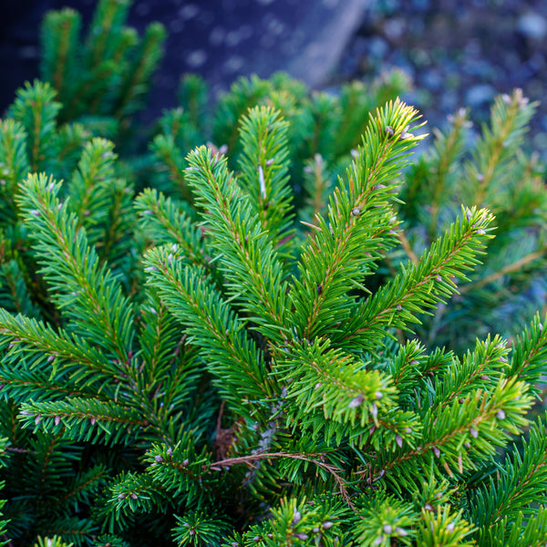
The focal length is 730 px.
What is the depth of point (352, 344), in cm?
26.5
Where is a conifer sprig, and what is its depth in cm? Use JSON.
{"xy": [76, 268], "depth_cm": 28.2}
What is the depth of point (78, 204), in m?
0.325
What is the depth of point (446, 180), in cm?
38.3
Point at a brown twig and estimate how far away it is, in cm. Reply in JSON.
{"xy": [291, 456], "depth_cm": 26.1}
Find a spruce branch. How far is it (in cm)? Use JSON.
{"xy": [351, 225], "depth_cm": 25.2}
